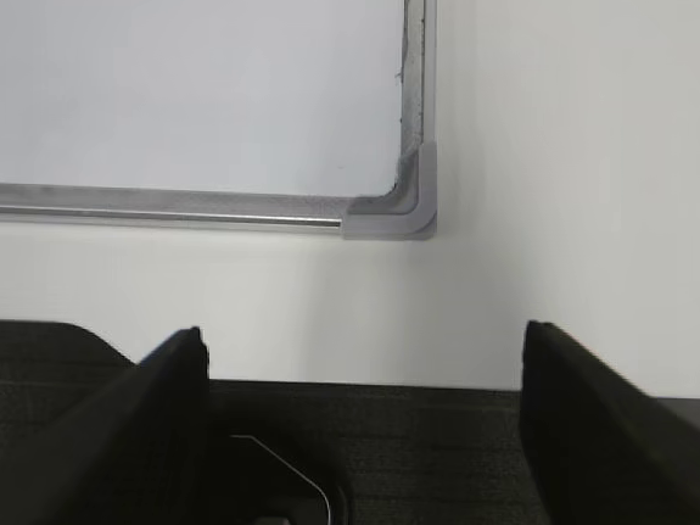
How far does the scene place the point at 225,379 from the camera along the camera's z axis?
0.286m

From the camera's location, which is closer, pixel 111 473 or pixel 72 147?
pixel 111 473

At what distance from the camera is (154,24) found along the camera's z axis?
12.32 inches

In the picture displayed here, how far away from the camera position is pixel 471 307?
0.286 metres

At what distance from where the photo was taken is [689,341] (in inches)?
10.99

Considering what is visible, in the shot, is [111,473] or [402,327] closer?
[111,473]

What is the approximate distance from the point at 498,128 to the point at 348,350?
0.135m

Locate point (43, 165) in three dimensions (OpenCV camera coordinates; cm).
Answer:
(-15.2, -4.8, 30.2)

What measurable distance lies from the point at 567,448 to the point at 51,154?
0.287 meters

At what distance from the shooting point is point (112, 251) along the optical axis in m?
0.296

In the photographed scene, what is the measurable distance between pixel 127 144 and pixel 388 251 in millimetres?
141

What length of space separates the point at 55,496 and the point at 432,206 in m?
0.230

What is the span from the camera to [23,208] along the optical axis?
0.964ft

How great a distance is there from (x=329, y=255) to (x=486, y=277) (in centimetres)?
7.7

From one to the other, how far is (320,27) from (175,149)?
0.319 ft

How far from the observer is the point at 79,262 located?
0.972 feet

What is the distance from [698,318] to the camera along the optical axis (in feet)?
0.921

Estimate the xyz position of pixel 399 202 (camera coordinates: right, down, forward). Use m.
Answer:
(0.024, -0.028, 0.283)

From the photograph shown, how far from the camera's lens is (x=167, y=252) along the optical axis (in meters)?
0.295

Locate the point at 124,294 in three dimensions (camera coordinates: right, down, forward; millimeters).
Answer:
(-108, 15, 292)
